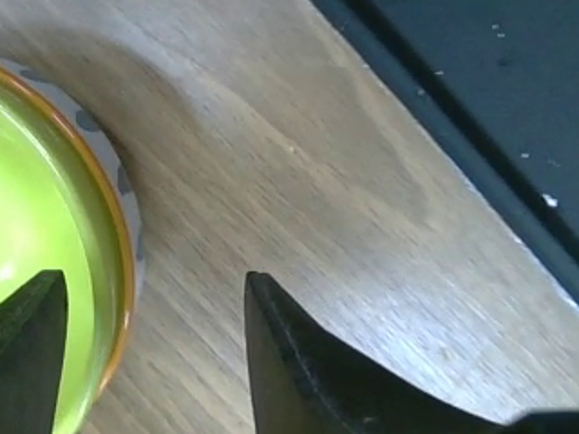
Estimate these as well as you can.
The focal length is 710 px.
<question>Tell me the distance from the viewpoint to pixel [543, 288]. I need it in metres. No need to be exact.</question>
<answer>0.22</answer>
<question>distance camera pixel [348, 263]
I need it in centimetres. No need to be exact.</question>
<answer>22</answer>
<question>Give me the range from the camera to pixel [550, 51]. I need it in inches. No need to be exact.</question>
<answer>8</answer>
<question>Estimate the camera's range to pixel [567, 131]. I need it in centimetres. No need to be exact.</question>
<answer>21</answer>
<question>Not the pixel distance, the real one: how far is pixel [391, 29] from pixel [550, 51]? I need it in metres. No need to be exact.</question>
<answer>0.04</answer>
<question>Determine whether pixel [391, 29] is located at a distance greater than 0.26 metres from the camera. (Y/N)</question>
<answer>N.</answer>
